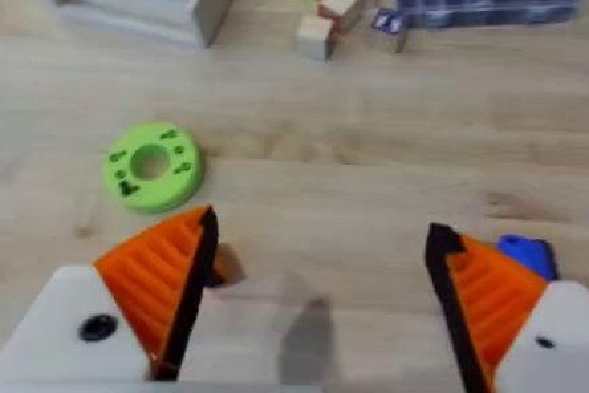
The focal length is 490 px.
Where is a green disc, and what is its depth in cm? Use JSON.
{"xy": [153, 169], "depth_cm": 46.4}
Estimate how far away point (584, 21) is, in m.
0.513
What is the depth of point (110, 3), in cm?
52.2
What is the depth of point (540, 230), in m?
0.429
